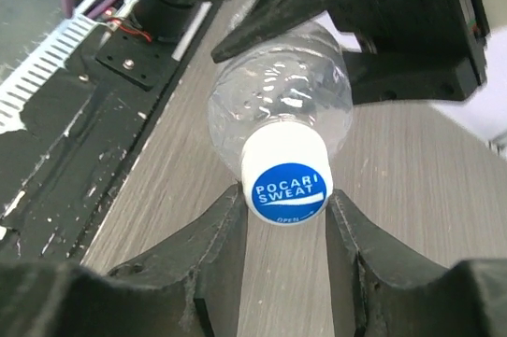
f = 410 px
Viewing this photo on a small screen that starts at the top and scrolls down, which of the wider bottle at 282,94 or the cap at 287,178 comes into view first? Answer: the wider bottle
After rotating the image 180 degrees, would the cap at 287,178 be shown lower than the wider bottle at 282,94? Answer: no
